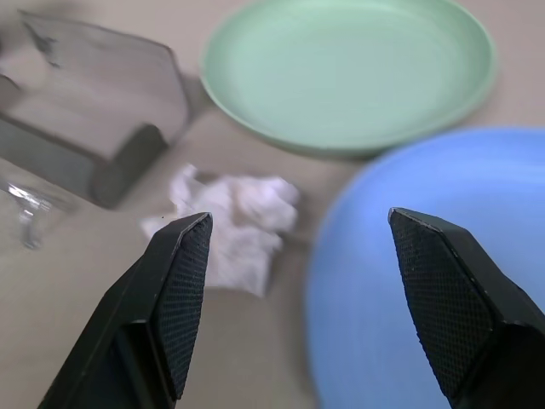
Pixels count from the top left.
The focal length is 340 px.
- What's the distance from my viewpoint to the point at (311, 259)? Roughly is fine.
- Estimated at 6 in.
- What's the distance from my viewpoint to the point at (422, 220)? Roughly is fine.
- Estimated at 3 in.
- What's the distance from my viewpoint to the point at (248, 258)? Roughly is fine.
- Estimated at 7 in.
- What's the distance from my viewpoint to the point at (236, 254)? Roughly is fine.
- Estimated at 7 in.
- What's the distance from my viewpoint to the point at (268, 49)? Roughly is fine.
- Estimated at 11 in.
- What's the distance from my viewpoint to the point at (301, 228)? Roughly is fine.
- Estimated at 7 in.
